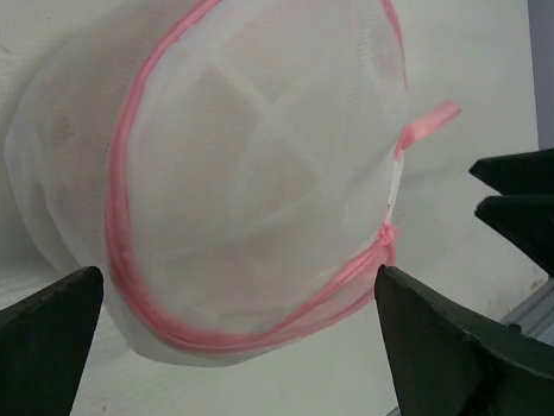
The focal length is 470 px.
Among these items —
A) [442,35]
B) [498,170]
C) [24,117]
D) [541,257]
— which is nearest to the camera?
[24,117]

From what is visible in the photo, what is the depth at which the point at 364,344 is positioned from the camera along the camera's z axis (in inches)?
16.55

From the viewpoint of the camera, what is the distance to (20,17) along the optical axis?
8.99 inches

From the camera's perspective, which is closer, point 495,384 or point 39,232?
point 495,384

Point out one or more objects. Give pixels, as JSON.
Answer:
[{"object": "bag", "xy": [237, 288]}, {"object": "mesh", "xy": [239, 143]}]

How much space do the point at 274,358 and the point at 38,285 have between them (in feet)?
0.588

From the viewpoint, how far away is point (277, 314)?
0.186 metres

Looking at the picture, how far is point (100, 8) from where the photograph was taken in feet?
0.837

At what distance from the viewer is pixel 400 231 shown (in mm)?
450

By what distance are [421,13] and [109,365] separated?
43.4 cm

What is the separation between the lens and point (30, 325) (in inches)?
3.92

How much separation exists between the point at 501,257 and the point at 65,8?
22.42 inches

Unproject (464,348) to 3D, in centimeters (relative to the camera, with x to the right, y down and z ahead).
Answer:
(3.5, 2.6, 8.7)

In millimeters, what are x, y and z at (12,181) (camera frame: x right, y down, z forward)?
(-133, -13, 229)

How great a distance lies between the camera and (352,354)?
40.9 cm

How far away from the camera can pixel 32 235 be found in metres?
0.236

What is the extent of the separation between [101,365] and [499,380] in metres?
0.239

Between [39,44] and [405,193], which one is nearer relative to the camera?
[39,44]
